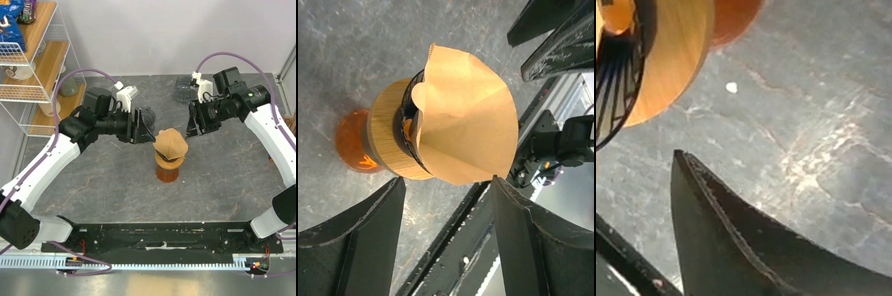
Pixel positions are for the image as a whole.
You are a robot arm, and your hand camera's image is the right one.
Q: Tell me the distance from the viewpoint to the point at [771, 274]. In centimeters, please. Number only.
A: 7.9
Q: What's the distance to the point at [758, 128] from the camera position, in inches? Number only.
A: 15.2
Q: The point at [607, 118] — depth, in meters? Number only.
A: 0.180
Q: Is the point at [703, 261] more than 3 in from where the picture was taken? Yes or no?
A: yes
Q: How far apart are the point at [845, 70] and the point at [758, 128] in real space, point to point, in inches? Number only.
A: 2.6
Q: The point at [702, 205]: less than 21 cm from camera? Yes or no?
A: yes
